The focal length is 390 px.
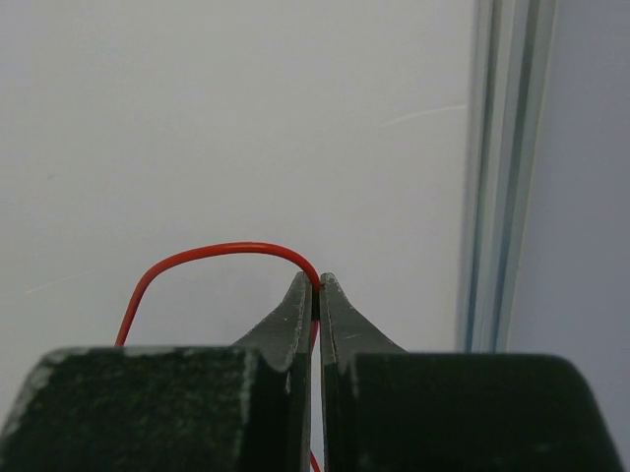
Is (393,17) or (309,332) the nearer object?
(309,332)

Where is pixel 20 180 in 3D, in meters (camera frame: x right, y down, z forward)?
(-0.152, -0.030, 0.193)

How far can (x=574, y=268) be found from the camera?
25.8 centimetres

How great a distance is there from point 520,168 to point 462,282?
0.111m

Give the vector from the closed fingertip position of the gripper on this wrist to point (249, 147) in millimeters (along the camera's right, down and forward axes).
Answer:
(-40, -71, 79)

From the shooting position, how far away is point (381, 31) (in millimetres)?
225

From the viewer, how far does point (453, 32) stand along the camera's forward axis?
0.240m

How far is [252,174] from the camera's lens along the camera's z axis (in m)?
0.235

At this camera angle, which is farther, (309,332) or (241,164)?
(241,164)

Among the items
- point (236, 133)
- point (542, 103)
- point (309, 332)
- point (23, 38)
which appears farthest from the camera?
point (542, 103)

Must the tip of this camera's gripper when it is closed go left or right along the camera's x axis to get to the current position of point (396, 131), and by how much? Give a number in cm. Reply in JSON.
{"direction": "right", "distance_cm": 5.2}

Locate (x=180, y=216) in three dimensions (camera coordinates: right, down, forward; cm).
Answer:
(-8.3, -1.3, 22.9)

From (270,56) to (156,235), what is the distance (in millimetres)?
122

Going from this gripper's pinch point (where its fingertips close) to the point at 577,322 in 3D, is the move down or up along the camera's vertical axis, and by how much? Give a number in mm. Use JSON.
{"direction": "down", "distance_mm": 41}

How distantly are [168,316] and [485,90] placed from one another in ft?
0.829

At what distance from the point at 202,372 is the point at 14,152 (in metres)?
0.215

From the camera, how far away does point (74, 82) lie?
184 millimetres

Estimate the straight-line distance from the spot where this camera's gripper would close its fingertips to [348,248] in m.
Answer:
0.134

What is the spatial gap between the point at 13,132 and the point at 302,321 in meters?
0.182

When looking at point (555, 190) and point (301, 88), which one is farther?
point (555, 190)

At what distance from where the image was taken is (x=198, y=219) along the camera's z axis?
9.19 inches

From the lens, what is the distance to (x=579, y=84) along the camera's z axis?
22.2 centimetres

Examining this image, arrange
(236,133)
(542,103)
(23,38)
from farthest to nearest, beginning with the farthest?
1. (542,103)
2. (236,133)
3. (23,38)

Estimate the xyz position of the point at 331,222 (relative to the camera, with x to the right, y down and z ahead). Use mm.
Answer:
(8, -11, 268)

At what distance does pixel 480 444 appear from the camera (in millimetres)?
29

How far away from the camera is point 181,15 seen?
0.619 feet

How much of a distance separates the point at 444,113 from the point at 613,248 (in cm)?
13.4
